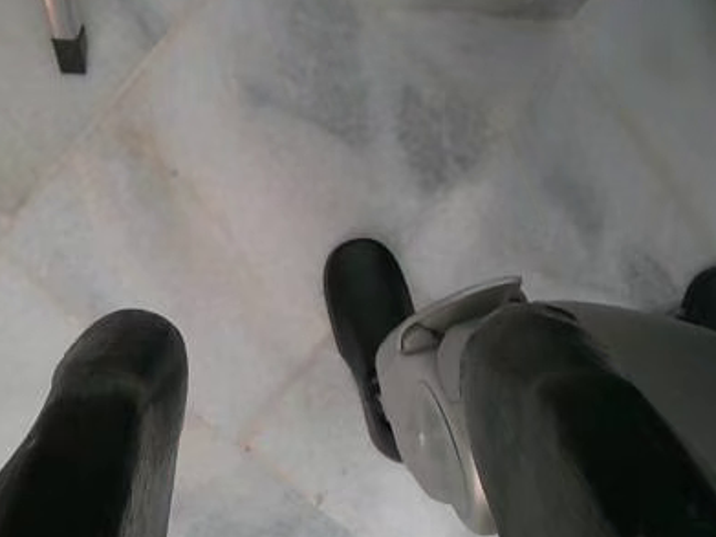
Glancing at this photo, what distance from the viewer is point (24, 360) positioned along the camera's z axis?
0.596 m

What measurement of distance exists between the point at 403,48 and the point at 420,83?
0.103 feet

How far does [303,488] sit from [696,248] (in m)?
0.393

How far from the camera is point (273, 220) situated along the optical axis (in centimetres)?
61.7

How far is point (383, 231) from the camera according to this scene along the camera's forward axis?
628 millimetres

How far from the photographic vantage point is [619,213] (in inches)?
25.63

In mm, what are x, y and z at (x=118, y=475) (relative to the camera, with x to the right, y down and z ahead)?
(-21, 18, 62)

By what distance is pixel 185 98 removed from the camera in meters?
0.605

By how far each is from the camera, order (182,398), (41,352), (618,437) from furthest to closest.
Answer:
(41,352), (182,398), (618,437)

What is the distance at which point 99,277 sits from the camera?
0.601 m

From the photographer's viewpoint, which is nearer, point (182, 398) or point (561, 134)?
point (182, 398)

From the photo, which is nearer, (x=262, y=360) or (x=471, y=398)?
(x=471, y=398)

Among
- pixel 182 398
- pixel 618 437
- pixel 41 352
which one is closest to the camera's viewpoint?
pixel 618 437

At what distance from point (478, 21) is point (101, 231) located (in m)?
0.358

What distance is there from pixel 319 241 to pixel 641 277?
0.276 m

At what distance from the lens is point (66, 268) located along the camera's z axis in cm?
59.8

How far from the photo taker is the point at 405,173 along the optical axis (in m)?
0.629

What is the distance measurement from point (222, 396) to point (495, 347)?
1.792ft

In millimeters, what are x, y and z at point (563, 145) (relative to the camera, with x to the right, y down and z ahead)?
(170, -102, 643)

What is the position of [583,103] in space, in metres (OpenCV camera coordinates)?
(0.185, -0.136, 0.644)

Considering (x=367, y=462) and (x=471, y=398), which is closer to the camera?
(x=471, y=398)

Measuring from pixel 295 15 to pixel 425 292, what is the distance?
0.831 feet

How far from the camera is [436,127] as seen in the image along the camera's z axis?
63.1 cm
